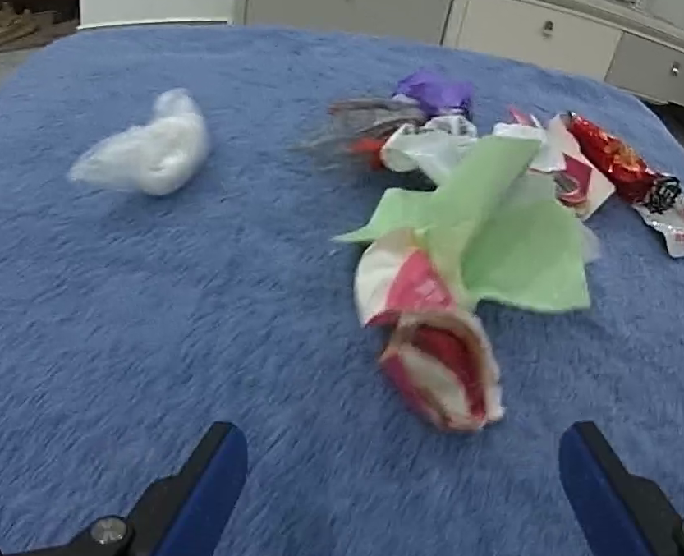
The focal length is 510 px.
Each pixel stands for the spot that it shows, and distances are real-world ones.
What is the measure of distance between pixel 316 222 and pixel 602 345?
140 millimetres

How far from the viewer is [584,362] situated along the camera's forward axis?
0.616ft

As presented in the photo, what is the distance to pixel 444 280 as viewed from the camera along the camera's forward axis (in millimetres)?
185

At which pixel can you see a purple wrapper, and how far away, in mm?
(437, 89), 282 mm

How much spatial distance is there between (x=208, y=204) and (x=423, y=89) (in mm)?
148

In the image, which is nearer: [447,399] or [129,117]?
[447,399]

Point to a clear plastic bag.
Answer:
(148, 149)

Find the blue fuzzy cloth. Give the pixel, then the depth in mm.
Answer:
[82,355], 169 mm

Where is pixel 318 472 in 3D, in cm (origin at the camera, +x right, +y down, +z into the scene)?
(-0.8, 6.0, 14.9)

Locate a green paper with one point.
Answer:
(494,232)

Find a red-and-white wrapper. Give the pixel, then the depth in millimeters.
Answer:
[445,371], 153 millimeters

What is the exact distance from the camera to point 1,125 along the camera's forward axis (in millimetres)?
280

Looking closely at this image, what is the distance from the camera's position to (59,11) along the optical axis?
1818mm

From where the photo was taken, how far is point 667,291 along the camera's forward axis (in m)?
0.23

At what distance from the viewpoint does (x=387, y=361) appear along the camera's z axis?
16.1 centimetres

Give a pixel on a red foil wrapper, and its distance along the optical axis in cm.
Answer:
(609, 153), 26.3 cm

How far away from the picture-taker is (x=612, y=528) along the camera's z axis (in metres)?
0.08

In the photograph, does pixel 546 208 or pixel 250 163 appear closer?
pixel 546 208

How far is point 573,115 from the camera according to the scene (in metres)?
0.26

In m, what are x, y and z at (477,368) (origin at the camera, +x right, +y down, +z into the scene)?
(0.045, 0.030, 0.161)

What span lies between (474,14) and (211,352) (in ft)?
4.88

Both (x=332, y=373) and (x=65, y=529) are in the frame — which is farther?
(x=332, y=373)

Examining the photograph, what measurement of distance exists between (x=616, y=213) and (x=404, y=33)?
1.31 metres
